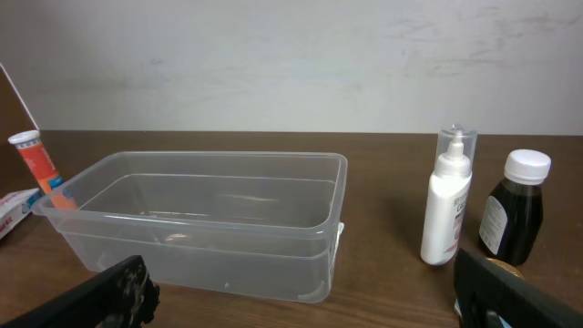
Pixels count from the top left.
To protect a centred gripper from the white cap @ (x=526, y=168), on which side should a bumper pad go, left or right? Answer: right
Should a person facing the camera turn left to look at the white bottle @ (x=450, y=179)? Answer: yes
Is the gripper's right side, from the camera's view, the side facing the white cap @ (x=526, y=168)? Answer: yes
